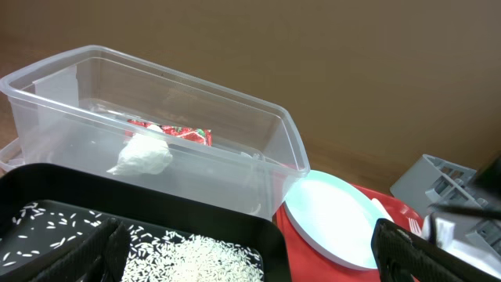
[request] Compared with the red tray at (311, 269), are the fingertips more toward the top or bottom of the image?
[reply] The fingertips are nearer the top of the image than the red tray at (311, 269).
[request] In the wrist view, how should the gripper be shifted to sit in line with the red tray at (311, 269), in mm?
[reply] Go 73 millimeters to the right and 196 millimeters down.
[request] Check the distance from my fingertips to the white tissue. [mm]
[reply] Distance is 195 millimeters.
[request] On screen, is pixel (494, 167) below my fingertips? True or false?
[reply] False.
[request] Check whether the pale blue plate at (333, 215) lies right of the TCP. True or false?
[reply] true
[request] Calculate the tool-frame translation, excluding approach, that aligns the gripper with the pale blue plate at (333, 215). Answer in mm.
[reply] The in-plane displacement from the gripper axis to the pale blue plate at (333, 215) amounts to 128 millimeters to the right and 204 millimeters down.
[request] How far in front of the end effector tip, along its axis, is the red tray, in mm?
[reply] 133 millimeters.
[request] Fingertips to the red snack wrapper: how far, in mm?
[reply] 337 millimeters from the fingertips.
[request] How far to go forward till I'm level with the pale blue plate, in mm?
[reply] Approximately 234 millimeters.
